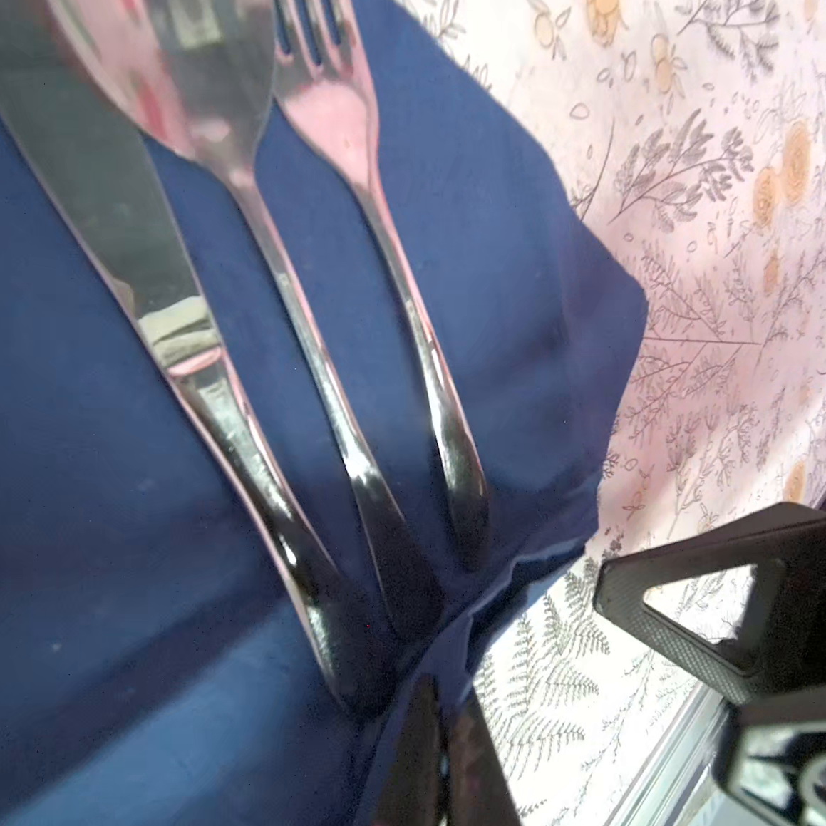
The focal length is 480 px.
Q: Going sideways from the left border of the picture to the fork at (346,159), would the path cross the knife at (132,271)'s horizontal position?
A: yes
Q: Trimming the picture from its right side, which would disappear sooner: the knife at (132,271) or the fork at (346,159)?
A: the fork
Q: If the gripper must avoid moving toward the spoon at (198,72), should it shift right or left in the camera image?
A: right
